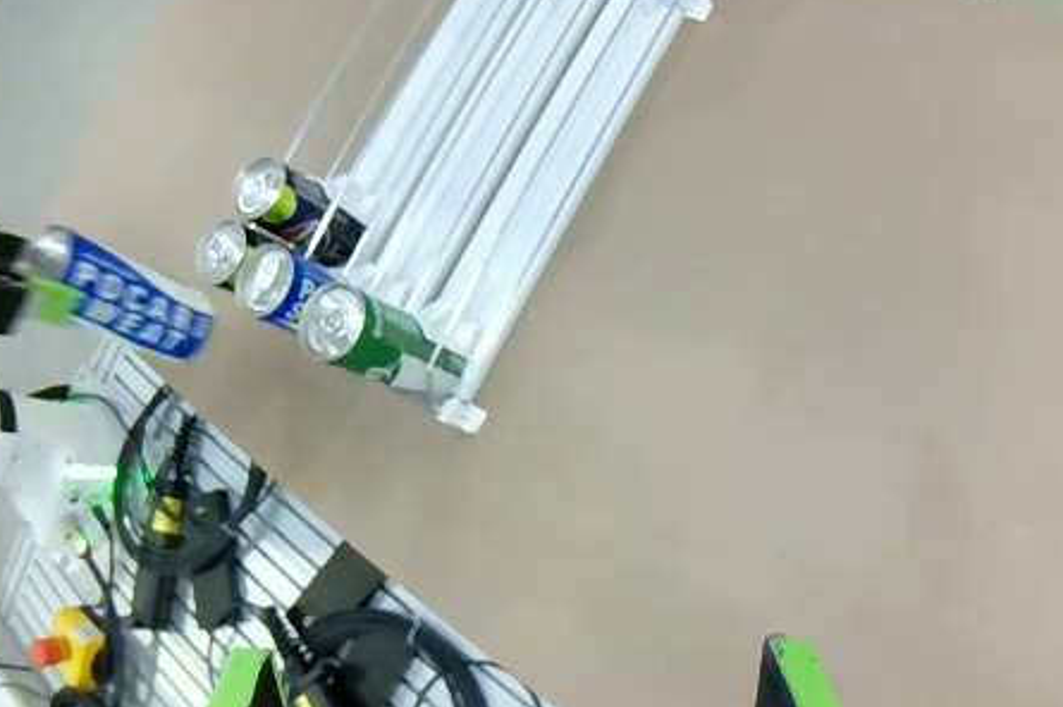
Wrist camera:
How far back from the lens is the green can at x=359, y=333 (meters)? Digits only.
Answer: 0.522
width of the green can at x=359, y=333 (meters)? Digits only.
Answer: 0.047
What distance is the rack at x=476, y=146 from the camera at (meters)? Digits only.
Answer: 0.680
